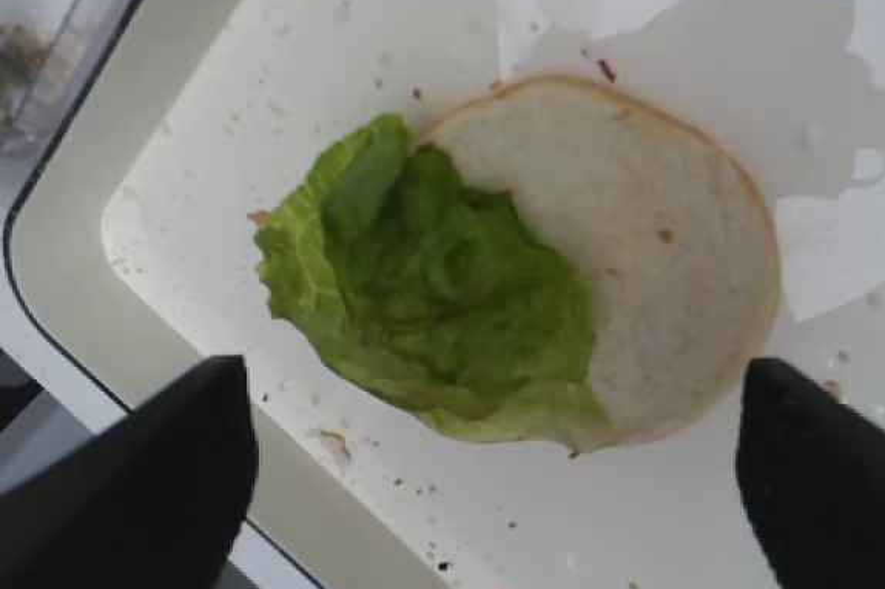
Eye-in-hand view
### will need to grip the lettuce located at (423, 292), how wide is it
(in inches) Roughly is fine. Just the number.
2

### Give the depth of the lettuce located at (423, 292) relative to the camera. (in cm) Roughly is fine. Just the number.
16

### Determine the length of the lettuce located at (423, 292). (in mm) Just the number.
91

